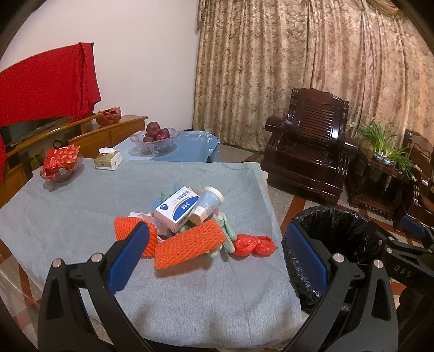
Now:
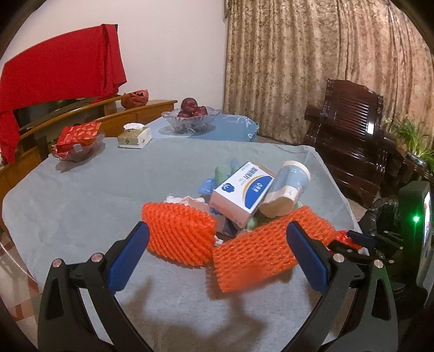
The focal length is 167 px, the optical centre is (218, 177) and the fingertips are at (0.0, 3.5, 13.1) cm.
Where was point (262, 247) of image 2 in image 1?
[180, 243]
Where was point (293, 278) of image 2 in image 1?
[211, 267]
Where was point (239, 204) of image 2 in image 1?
[170, 218]
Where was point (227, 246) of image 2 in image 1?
[163, 243]
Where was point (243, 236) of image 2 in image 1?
[172, 237]
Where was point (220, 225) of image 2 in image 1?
[163, 230]
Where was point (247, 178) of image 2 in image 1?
[179, 199]
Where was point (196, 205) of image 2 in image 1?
[146, 218]
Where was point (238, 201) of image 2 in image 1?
[169, 215]
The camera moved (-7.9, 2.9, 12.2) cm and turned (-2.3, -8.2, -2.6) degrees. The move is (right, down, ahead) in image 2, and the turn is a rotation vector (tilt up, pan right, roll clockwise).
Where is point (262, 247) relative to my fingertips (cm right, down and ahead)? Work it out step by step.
In image 1: (180, 243)
Lens distortion: too large to triangulate
Depth ≈ 16.1 cm
Right of the camera ≈ 4.7 cm
Down from the camera ≈ 7.4 cm
Offset = (right, down, depth) - fingertips = (4.7, 7.4, 16.1) - (0.0, 3.5, 13.1) = (4.7, 3.9, 3.0) cm
Between the fingers? no
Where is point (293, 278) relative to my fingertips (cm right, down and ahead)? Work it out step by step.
In image 1: (211, 267)
Lens distortion: too large to triangulate
Depth ≈ 17.8 cm
Right of the camera ≈ 10.1 cm
Down from the camera ≈ 13.5 cm
Offset = (right, down, depth) - fingertips = (10.1, 13.5, 17.8) - (0.0, 3.5, 13.1) = (10.1, 10.0, 4.7) cm
Between the fingers? no
